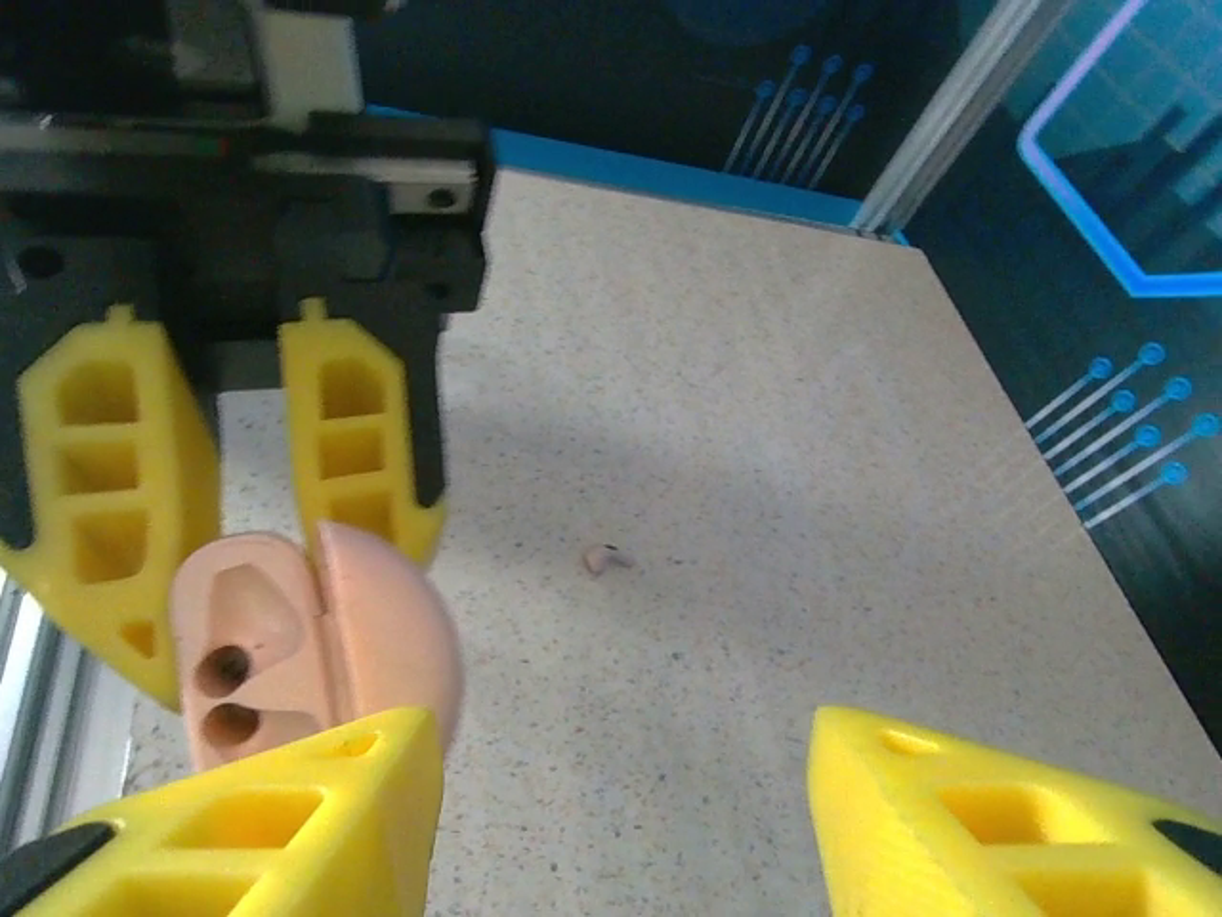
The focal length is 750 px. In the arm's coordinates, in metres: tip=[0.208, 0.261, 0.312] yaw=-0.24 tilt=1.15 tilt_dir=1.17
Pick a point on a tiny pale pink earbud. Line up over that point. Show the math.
Tiny pale pink earbud: pixel (604, 558)
Where the gripper would land: below the picture
Error right in the picture ≈ 0.094 m
Error up in the picture ≈ 0.208 m
Picture right, in the arm's axes = (cos(yaw), sin(yaw)) = (cos(-0.24), sin(-0.24)) = (0.971, -0.238)
Picture up, in the arm's axes = (-sin(yaw), cos(yaw)) = (0.238, 0.971)
Move = error right × picture right + error up × picture up = 0.094 × (0.971, -0.238) + 0.208 × (0.238, 0.971) = (0.141, 0.180) m
Target = tip + move = (0.208, 0.261) + (0.141, 0.180) = (0.349, 0.441) m
Distance to move = √(0.141² + 0.180²) = 0.229 m
Already lined up (within 0.02 m)? 0.229 ≥ 0.02, so no
